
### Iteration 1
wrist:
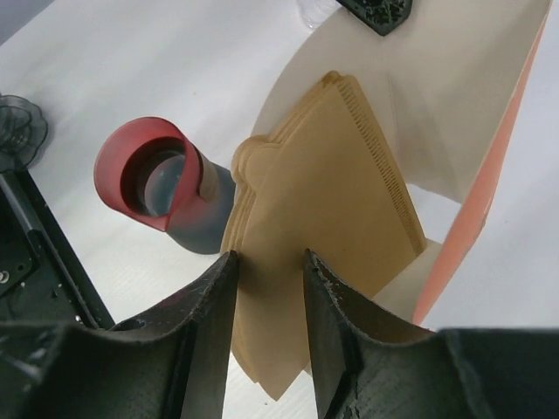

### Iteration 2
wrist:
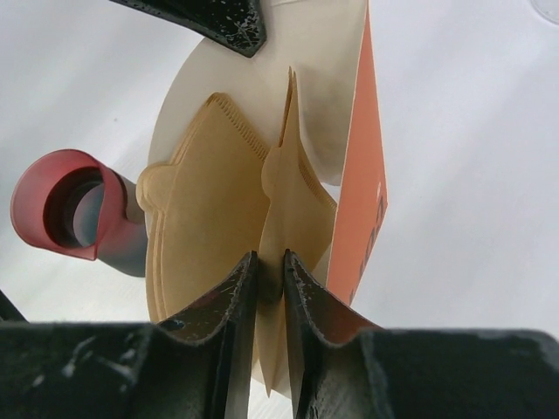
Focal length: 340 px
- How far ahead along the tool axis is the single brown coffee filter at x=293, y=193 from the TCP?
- ~0.031 m
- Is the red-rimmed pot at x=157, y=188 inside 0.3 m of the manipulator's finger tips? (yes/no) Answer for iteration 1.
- yes
